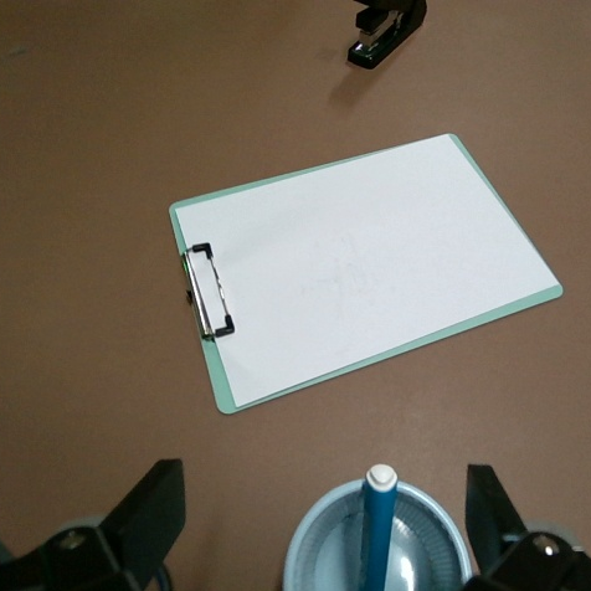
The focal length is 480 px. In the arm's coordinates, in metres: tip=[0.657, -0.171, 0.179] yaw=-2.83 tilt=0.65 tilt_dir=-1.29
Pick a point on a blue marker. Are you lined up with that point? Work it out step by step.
Blue marker: pixel (378, 528)
Spot straight below the gripper: (337, 512)
Offset right in the picture ≈ 0.020 m
Offset up in the picture ≈ -0.009 m
Picture right, in the arm's axes = (cos(yaw), sin(yaw)) = (cos(-2.83), sin(-2.83)) = (-0.952, -0.307)
Picture up, in the arm's axes = (-sin(yaw), cos(yaw)) = (0.307, -0.952)
Move = offset right × picture right + offset up × picture up = 0.020 × (-0.952, -0.307) + (-0.009) × (0.307, -0.952) = (-0.022, 0.002) m
Target = tip + move = (0.657, -0.171) + (-0.022, 0.002) = (0.635, -0.169) m
Length of the move = √((-0.022)² + 0.002²) = 0.022 m
Lined up (within 0.02 m)? 0.022 ≥ 0.02, so no
